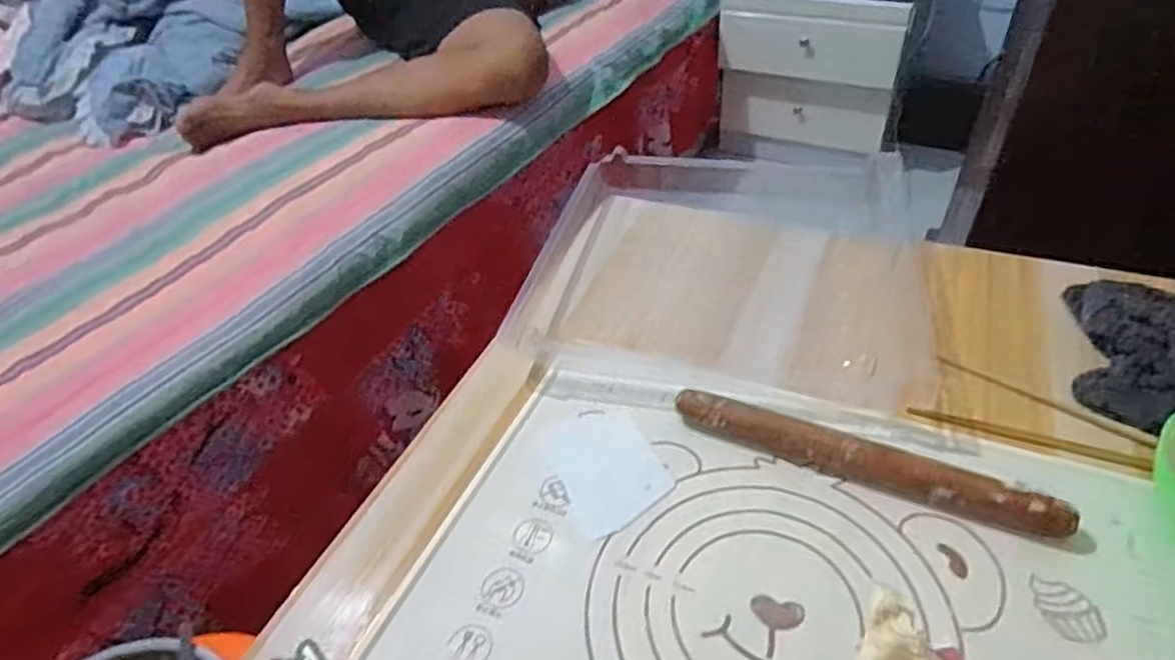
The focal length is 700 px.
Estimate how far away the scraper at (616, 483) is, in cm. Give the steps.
Edge pixels: (561, 420), (631, 522)
True size ≈ 9.9 cm
Apparent size = √((631 - 561)² + (522 - 420)²) = 124 px
Distance from the camera = focal length × true size / apparent size = 700 × 9.9 / 124 = 55.9 cm
